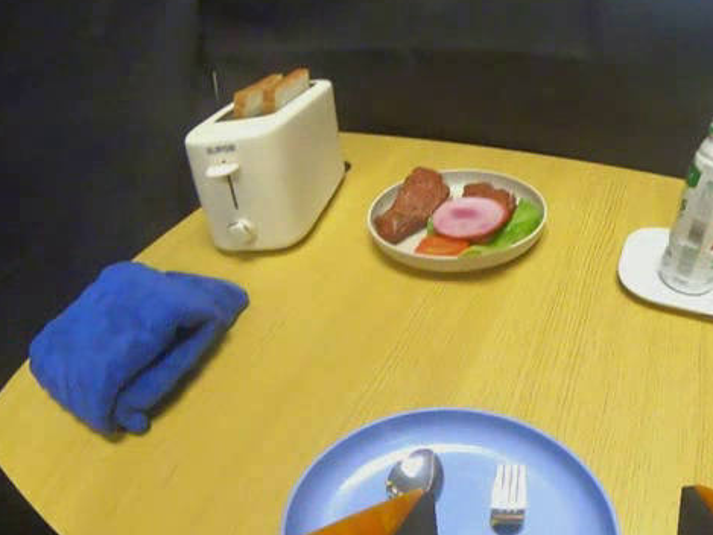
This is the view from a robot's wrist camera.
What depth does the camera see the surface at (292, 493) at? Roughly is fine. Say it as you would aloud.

Twenty-eight centimetres

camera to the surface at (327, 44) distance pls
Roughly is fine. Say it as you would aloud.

Eighty centimetres

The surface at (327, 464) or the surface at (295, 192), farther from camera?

The surface at (295, 192)

